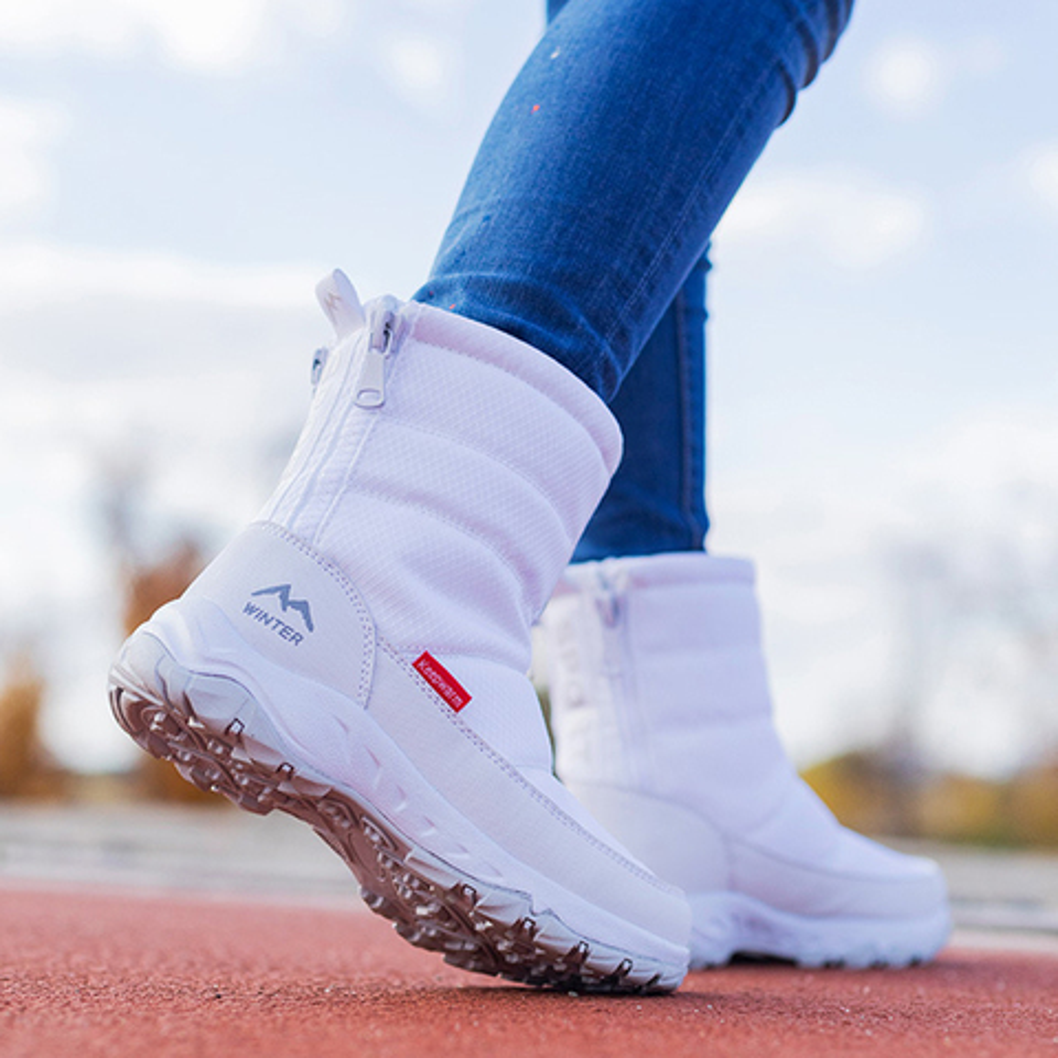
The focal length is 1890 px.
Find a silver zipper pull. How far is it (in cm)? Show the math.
Location: (375, 364)
Endpoints: (366, 406), (386, 314)
Size in pixels = sqrt((386 - 366)^2 + (406 - 314)^2) = 94 px
Physical size: about 4.0 cm
Distance from the camera = focal length * physical size / size in pixels = 1890 * 4.0 / 94 = 80.4 cm
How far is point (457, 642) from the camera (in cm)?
79.1
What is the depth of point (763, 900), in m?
1.081
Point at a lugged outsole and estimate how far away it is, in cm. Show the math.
Location: (371, 847)
Endpoints: (111, 684), (671, 988)
Size in pixels = sqrt((671 - 111)^2 + (988 - 684)^2) = 637 px
Physical size: about 25.5 cm
Distance from the camera = focal length * physical size / size in pixels = 1890 * 25.5 / 637 = 75.7 cm
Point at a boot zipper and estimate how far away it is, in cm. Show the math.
Location: (620, 668)
Endpoints: (605, 563), (633, 785)
Size in pixels = sqrt((633 - 605)^2 + (785 - 563)^2) = 224 px
Physical size: about 12.5 cm
Distance from the camera = focal length * physical size / size in pixels = 1890 * 12.5 / 224 = 105.5 cm
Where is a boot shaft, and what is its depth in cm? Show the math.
Location: (444, 472)
Endpoints: (342, 278), (519, 666)
Size in pixels = sqrt((519 - 342)^2 + (666 - 278)^2) = 426 px
Physical size: about 17.8 cm
Distance from the camera = focal length * physical size / size in pixels = 1890 * 17.8 / 426 = 79.0 cm
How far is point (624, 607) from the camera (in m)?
1.053
